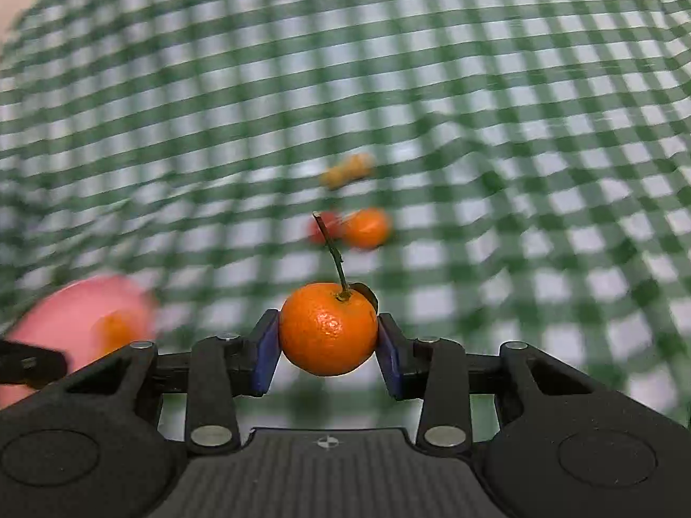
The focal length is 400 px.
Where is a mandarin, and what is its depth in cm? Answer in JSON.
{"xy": [329, 329], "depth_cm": 12.4}
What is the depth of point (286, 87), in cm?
54.3
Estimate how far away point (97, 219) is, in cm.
51.2
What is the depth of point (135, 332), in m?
0.32
